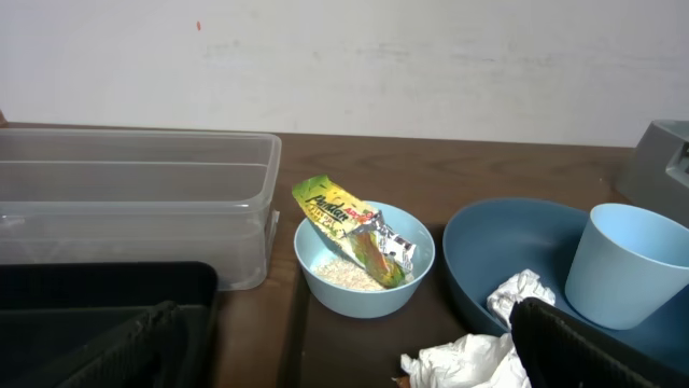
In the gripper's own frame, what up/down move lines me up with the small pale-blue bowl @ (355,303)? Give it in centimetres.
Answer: 11.7 cm down
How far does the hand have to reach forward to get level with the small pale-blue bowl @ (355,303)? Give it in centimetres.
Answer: ~12.9 cm
